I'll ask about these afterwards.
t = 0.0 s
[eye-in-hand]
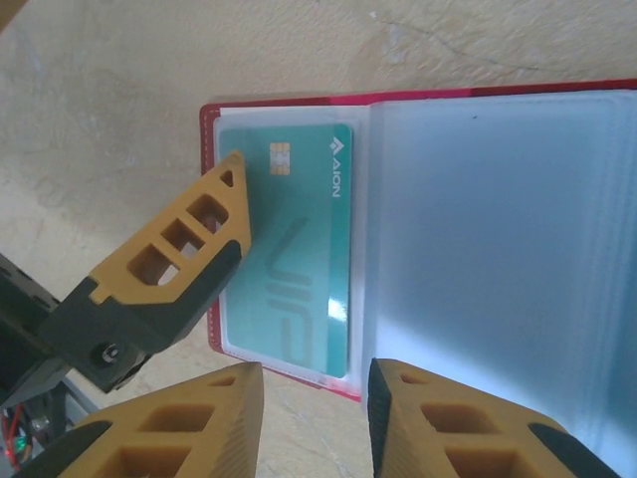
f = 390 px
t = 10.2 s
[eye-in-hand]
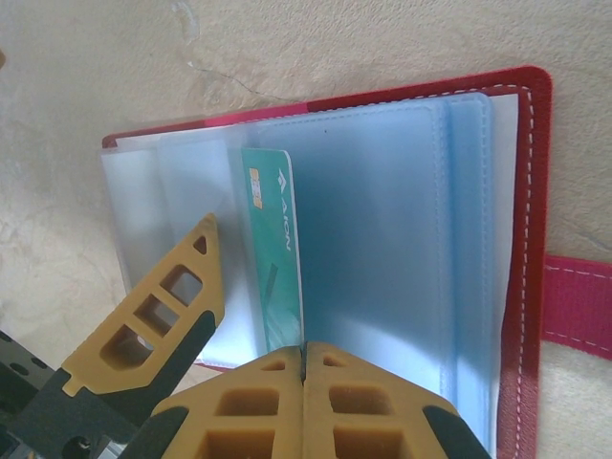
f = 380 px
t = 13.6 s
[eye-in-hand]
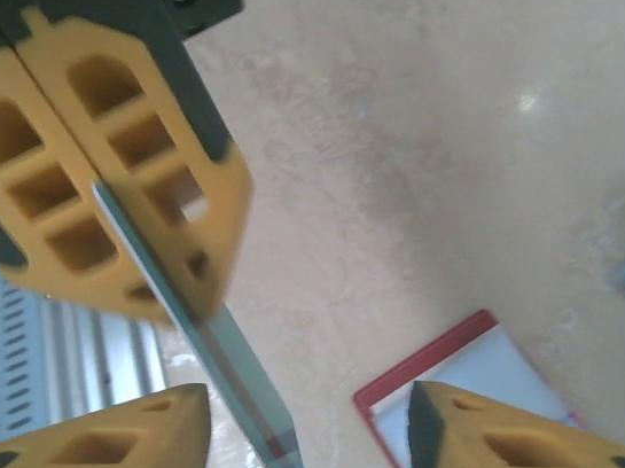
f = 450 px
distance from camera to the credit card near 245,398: 9.4 centimeters.
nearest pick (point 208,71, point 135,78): Point 135,78.
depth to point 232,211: 9.1 centimeters.
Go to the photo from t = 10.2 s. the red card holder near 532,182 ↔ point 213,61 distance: 10.0 centimeters.
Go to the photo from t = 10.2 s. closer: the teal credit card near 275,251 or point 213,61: The teal credit card near 275,251.
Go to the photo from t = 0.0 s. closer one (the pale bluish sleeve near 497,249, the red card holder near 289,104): The pale bluish sleeve.
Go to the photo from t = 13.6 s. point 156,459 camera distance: 6.4 centimeters.
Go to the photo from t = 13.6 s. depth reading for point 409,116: 37.2 centimeters.
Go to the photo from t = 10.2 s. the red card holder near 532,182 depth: 8.3 centimeters.
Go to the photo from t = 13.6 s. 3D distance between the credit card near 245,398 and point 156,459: 3.1 centimeters.
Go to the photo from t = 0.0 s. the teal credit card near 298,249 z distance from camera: 13.7 centimeters.
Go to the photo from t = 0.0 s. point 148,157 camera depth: 18.7 centimeters.
